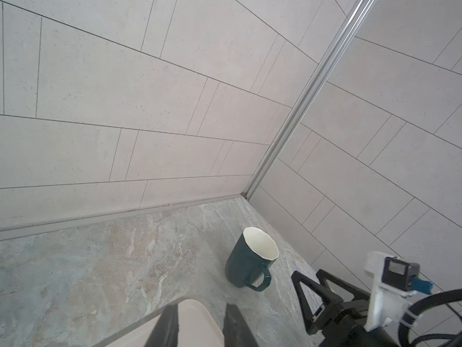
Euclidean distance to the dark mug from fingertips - 392 millimetres
